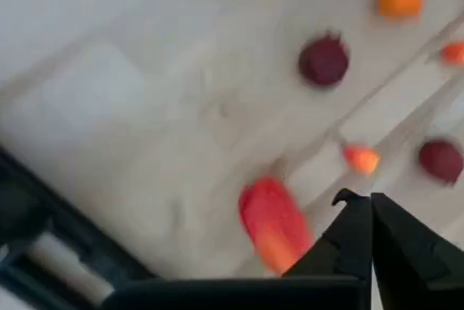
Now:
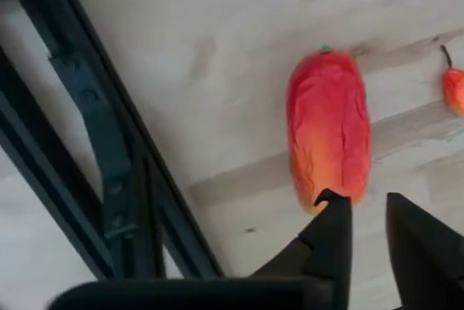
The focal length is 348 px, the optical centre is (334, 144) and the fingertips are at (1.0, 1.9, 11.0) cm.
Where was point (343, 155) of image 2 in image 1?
[291, 242]
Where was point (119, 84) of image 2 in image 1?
[129, 253]
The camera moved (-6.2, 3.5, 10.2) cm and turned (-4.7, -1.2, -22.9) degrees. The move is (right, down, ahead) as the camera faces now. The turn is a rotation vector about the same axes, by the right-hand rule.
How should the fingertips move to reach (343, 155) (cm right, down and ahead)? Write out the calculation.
In image 1: (291, 242)
Lens distortion: small
Without the rotation = (291, 242) rotated by (4.7, 1.2, 22.9) degrees = (270, 190)
Parallax in x = 270 - 343 = -73 px
Pixels from centre = 270 - 334 = -64 px
Depth = (focal length × move right - pixels from centre × move ahead) / parallax = (348 × (-6.2) - (-64) × 10.2) / (-73) = (-2157.6 - (-652.8)) / (-73) = -1504.8 / (-73) = 20.6 cm
Right of the camera = (x - centre x) × depth / focal length = (343 - 334) × 20.6 / 348 = 0.5 cm
Down from the camera = (y - centre y) × depth / focal length = (155 - 144) × 20.6 / 348 = 0.7 cm
From the fingertips = (right, down, depth) - fingertips = (0.5, 0.7, 20.6) - (1.0, 1.9, 11.0) = (-0.5, -1.2, 9.6) cm
Between the fingers? no
